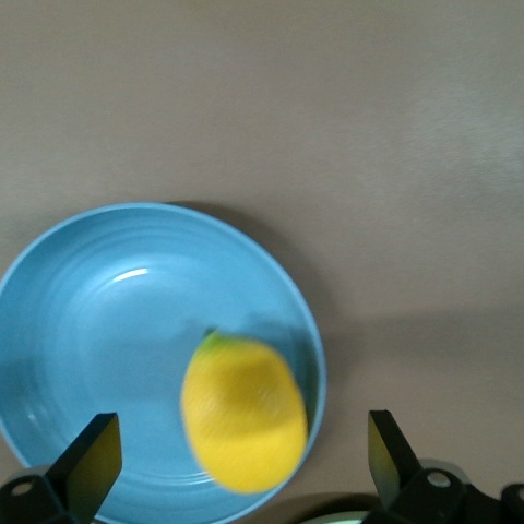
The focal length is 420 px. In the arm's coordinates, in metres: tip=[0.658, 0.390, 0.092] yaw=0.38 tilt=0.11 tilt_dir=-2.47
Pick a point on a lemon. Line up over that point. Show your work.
Lemon: pixel (245, 413)
Spot straight below the gripper: (264, 360)
Error right in the image ≈ -0.008 m
Error up in the image ≈ -0.023 m
Image right, in the arm's axes = (cos(yaw), sin(yaw)) = (cos(0.38), sin(0.38)) = (0.929, 0.371)
Image up, in the arm's axes = (-sin(yaw), cos(yaw)) = (-0.371, 0.929)
Move = error right · image right + error up · image up = -0.008 · (0.929, 0.371) + (-0.023) · (-0.371, 0.929) = (0.001, -0.024) m
Target = tip + move = (0.658, 0.390) + (0.001, -0.024) = (0.659, 0.366) m
Length of the move = √(0.001² + (-0.024)²) = 0.024 m
Lined up before the move (within 0.02 m)? 0.024 ≥ 0.02, so no
